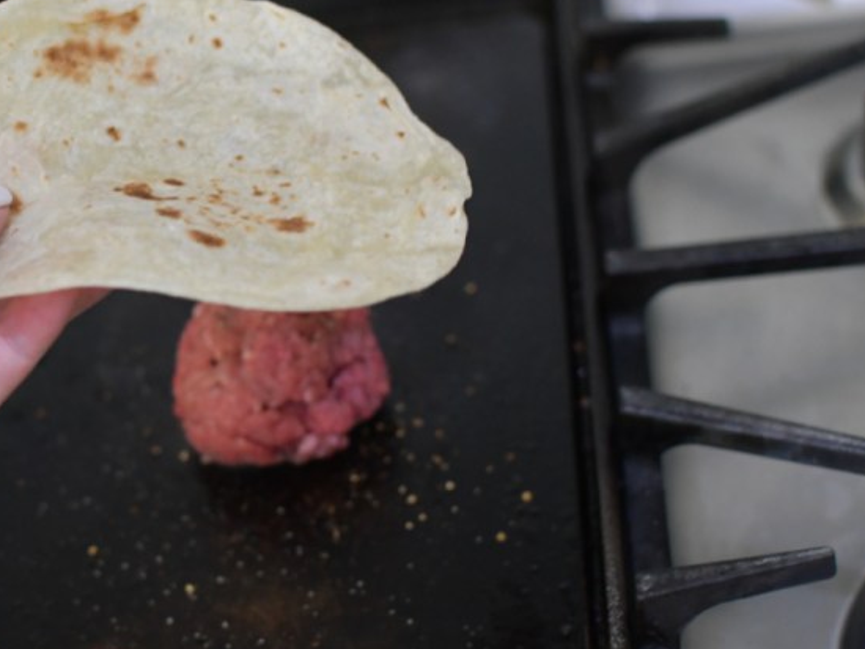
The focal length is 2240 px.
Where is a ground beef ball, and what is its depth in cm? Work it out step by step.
Pixel: (276, 382)
Edge pixels: (173, 393), (386, 371)
Apparent span = √((386 - 173)² + (393 - 371)²) = 214 px
True span ≈ 6.0 cm
Depth = focal length × true span / apparent span = 2240 × 6.0 / 214 = 62.8 cm
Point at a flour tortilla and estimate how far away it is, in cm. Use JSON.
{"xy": [181, 154], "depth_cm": 60.8}
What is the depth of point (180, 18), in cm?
61.5
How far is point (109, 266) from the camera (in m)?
0.556
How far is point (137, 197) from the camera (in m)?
0.593
